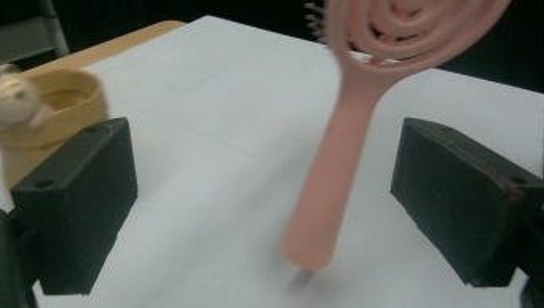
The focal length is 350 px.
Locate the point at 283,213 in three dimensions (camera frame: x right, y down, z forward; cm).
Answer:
(0.8, 4.4, 25.7)

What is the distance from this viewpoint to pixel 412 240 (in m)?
0.245

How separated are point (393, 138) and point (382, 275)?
6.27 inches

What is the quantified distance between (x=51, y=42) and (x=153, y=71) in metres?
1.529

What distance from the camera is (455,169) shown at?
79 mm

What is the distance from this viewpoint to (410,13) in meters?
0.134

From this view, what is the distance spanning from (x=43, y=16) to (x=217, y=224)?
5.823 ft

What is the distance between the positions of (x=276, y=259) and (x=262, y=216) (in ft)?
0.125

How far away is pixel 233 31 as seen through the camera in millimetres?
558

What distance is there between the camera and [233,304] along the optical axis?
0.197 meters

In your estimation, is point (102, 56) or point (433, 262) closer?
point (433, 262)

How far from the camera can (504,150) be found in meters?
0.336

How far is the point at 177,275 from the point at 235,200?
2.90 inches

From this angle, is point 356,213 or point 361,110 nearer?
point 361,110

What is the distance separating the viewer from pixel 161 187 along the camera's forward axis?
0.880 ft

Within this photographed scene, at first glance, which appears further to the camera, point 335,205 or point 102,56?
point 102,56

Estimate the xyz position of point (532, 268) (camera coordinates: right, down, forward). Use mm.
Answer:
(48, 21, 66)

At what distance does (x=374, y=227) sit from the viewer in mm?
251

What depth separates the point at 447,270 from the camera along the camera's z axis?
0.226m

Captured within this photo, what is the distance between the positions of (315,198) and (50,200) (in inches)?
5.13

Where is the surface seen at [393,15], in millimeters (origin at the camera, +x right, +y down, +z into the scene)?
(45, -52, 134)

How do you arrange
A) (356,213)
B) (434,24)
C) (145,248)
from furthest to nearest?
(356,213) → (145,248) → (434,24)

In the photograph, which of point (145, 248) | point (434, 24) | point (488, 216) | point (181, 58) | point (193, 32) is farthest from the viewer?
point (193, 32)
